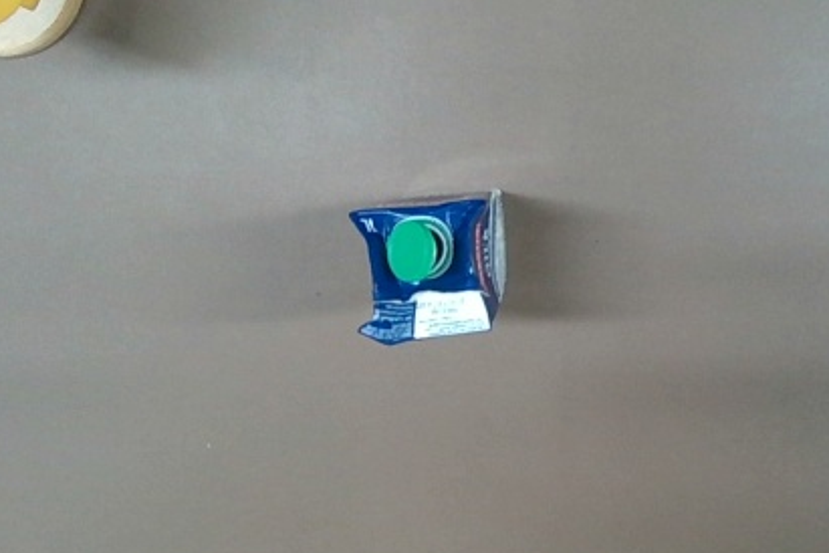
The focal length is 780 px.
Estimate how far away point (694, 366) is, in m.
0.60
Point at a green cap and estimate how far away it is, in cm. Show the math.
Pixel: (418, 245)
Opposite edges: (386, 250), (452, 250)
Size in the image = 452 − 386 = 66 px
Actual size ≈ 3.3 cm
Distance from the camera = focal length × actual size ÷ size in the image = 780 × 3.3 ÷ 66 = 39.0 cm
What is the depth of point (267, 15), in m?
0.56
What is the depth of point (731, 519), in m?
0.63
